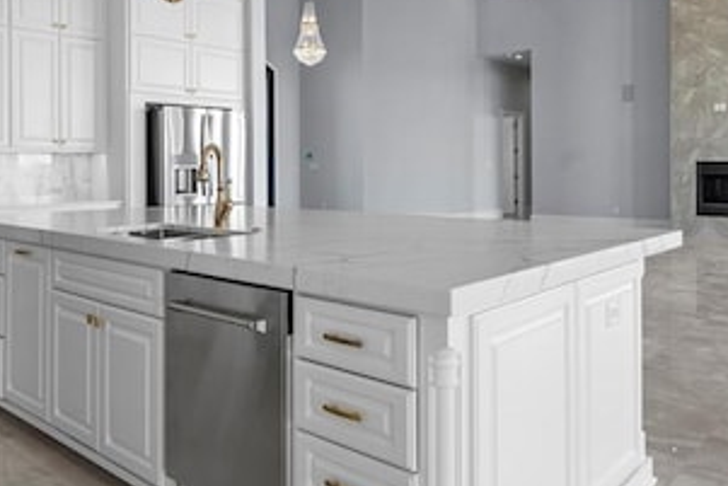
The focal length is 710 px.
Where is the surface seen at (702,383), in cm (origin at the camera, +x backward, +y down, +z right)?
(-346, 66, 163)

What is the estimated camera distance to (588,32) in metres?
10.5

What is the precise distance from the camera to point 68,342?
2.60m

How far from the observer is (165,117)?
5.63m

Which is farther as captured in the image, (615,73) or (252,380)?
(615,73)

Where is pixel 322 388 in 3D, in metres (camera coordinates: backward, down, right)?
(-1.70, 0.33, -0.09)

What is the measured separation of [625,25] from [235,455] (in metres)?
9.92

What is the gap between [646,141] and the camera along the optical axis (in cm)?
1013

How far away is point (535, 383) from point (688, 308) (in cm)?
383

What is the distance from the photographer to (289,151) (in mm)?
10992

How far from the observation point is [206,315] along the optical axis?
199 cm

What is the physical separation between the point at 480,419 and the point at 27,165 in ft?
16.4

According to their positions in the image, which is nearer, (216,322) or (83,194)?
(216,322)

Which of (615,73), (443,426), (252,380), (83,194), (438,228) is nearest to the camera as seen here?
(443,426)

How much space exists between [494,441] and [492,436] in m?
0.02

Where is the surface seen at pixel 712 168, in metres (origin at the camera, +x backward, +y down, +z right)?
(-8.94, -0.98, 4.46)

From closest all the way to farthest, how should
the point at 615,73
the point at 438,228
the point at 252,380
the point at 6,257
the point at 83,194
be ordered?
1. the point at 252,380
2. the point at 438,228
3. the point at 6,257
4. the point at 83,194
5. the point at 615,73

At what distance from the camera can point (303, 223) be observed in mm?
2762

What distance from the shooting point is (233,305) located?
1.90m

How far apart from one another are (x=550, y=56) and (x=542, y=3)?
2.80 ft

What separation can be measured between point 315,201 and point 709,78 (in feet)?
19.1

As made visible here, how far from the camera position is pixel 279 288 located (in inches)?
69.5

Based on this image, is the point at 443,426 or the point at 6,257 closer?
the point at 443,426
